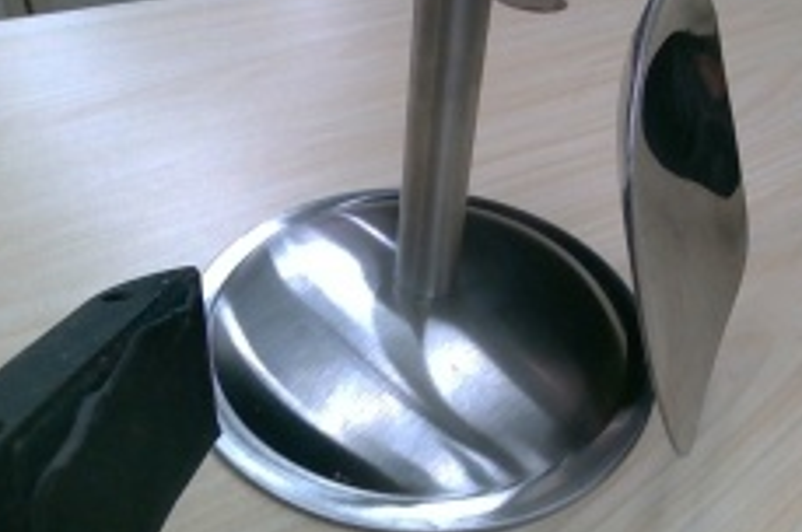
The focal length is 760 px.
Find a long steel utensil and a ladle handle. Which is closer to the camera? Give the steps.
Long steel utensil: at (677, 134), depth ≈ 16.3 cm
Ladle handle: at (446, 131), depth ≈ 19.1 cm
Depths: 16.3 < 19.1
Answer: long steel utensil
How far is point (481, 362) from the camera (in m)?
0.225
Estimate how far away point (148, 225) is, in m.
0.269
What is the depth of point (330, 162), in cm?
31.2
